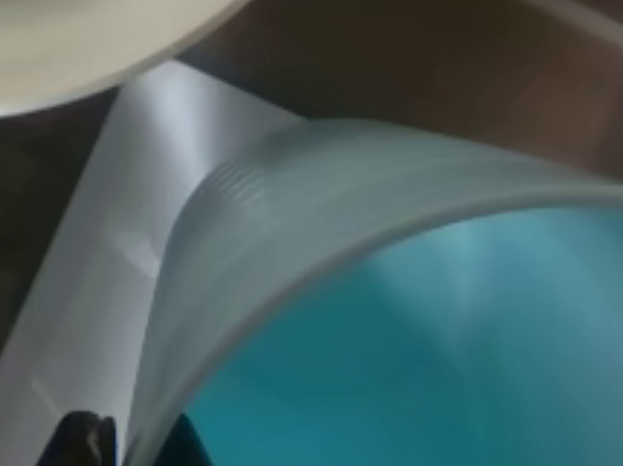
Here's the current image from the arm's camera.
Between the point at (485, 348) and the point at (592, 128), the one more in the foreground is the point at (485, 348).
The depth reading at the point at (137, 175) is 18.7 cm.
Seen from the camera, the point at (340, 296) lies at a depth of 18.0 cm.
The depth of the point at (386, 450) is 17.1 cm.
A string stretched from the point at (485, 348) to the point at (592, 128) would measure 6.2 cm.
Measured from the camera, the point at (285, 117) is 19.2 cm away.
